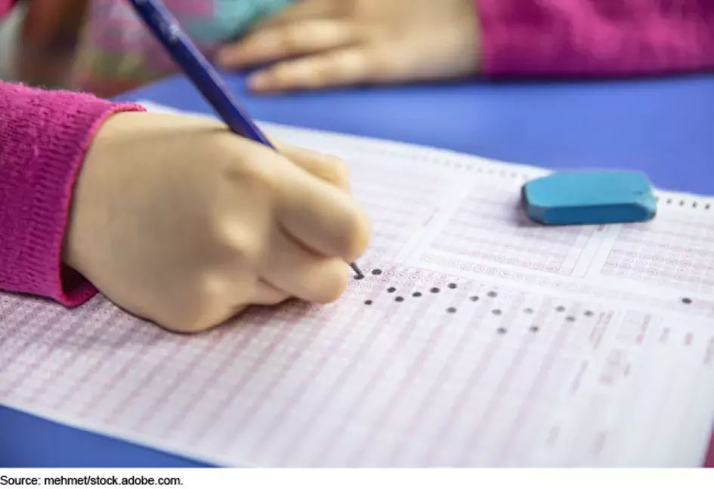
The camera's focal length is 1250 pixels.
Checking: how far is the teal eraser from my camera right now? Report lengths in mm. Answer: Approximately 356 mm
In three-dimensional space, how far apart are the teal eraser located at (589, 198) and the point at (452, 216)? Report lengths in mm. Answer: Approximately 40 mm
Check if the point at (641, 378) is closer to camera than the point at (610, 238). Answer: Yes
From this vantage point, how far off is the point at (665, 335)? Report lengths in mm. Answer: Approximately 304 mm
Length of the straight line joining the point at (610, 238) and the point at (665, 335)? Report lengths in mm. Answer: Approximately 49 mm
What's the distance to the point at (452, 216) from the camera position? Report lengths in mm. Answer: Approximately 364 mm
